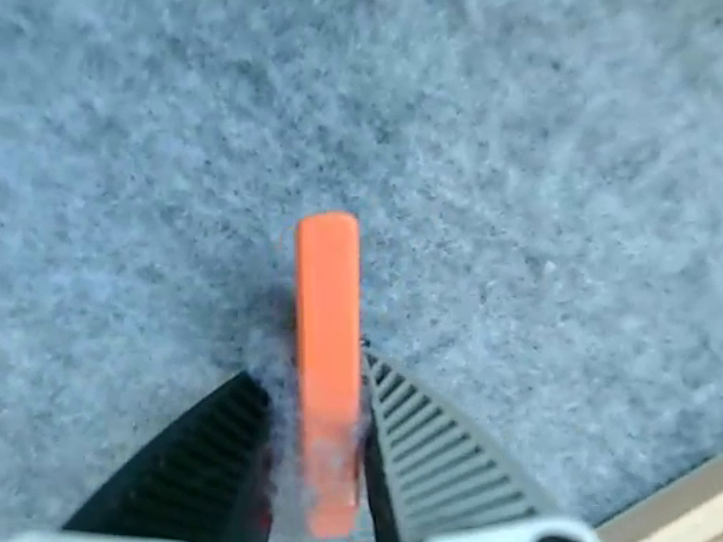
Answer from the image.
The real-world distance between the surface at (322,172) and the surface at (72,152) is approximately 4.2 centimetres.
The range from the camera to the surface at (566,152) is 11.3 centimetres.
From the lens, the surface at (308,326) is about 9.7 centimetres away.
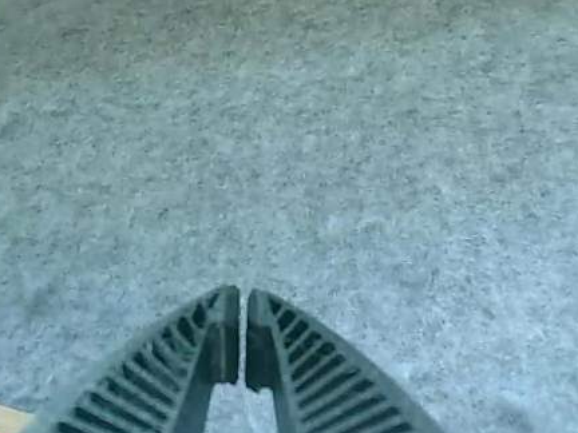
The real-world distance between the surface at (533,8) and the surface at (226,3) is approximately 15.7 centimetres.
The range from the camera to the surface at (419,314) is 21.9 centimetres.
From the lens, the surface at (226,3) is about 32.6 centimetres away.
